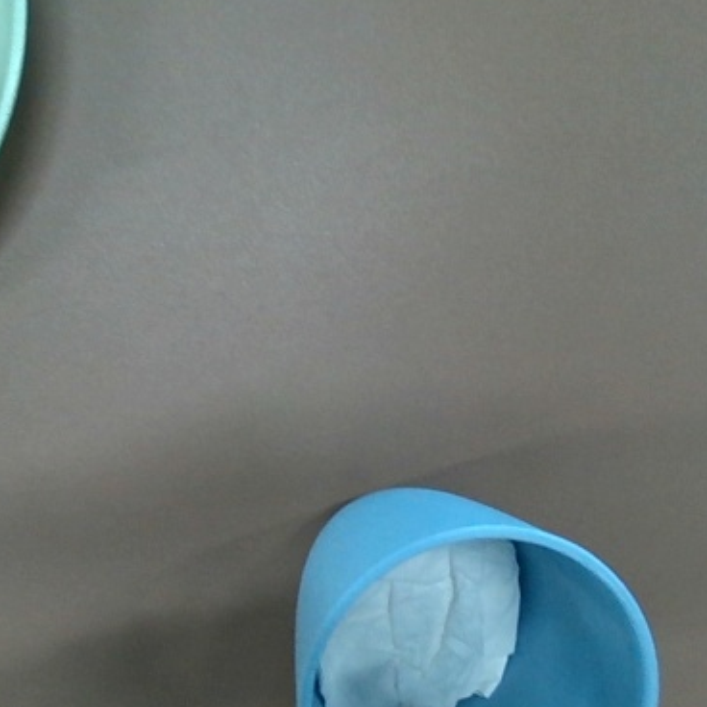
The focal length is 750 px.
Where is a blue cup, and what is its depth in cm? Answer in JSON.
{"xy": [575, 698], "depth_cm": 19.0}
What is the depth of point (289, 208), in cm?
24.2
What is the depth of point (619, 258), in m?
0.251
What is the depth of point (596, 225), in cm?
24.9
